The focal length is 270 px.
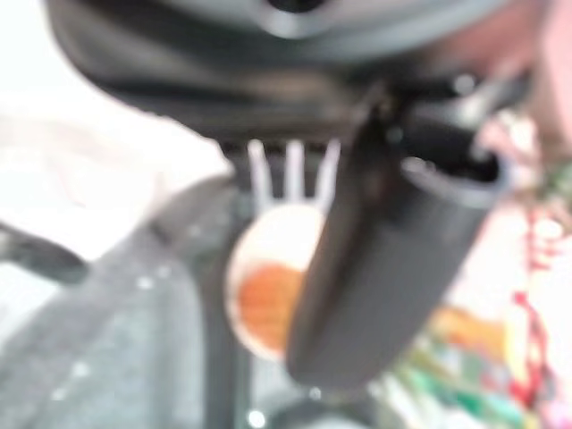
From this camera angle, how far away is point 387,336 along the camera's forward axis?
0.237 feet

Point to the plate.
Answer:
[260, 260]

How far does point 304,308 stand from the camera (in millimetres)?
84

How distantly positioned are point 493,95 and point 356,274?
4.1cm

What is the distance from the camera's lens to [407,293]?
6.1 centimetres

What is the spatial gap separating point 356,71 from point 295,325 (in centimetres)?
7.6

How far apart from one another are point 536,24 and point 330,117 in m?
0.033

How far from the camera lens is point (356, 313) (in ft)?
0.226

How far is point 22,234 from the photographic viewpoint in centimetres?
38.2

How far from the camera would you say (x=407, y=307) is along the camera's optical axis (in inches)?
2.52

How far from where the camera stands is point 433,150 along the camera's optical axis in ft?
0.150

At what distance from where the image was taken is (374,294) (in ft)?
0.206

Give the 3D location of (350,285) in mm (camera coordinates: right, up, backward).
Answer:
(13, -15, -66)

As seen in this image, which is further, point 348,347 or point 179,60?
point 348,347

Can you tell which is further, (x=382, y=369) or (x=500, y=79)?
(x=382, y=369)

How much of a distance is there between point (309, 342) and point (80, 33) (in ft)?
0.290

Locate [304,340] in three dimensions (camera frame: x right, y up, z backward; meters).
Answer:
(0.002, -0.038, -0.088)

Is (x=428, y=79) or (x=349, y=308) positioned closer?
(x=428, y=79)
